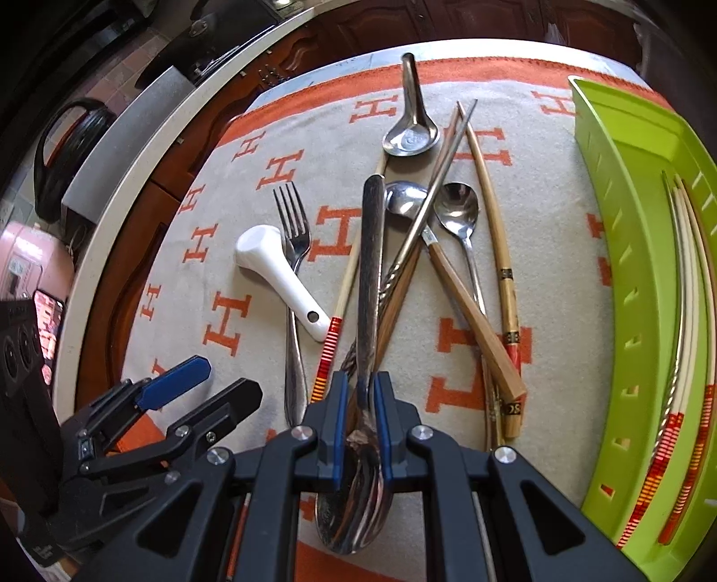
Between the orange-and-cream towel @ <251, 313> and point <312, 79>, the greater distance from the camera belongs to point <312, 79>.
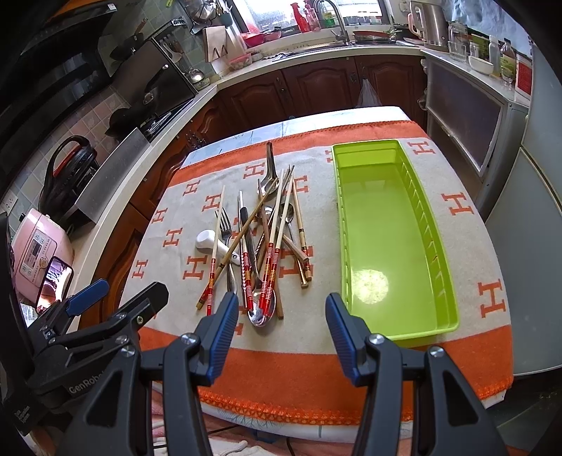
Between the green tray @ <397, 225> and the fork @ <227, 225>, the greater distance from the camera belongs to the fork.
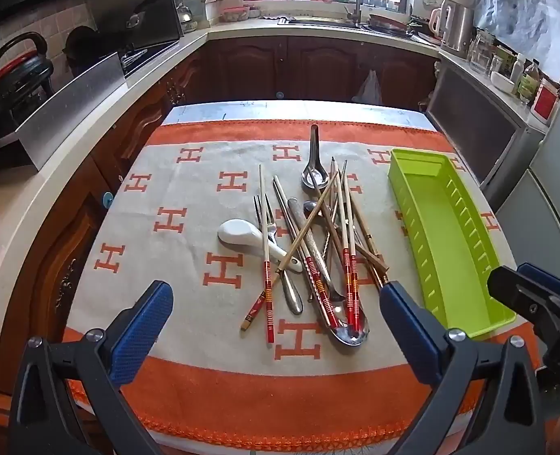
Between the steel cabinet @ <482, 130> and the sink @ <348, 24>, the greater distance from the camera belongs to the sink.
